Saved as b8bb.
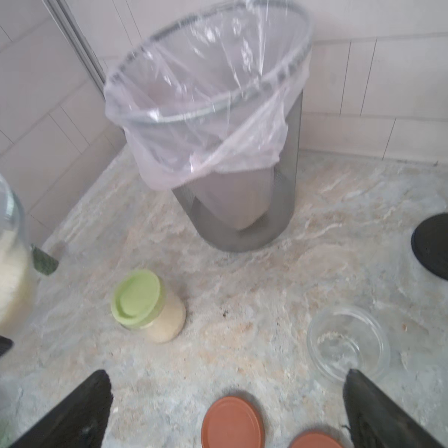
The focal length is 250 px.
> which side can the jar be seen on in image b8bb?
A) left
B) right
A
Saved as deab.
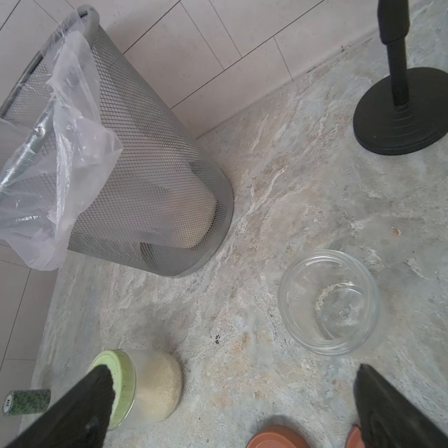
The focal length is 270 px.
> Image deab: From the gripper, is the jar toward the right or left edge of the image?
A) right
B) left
B
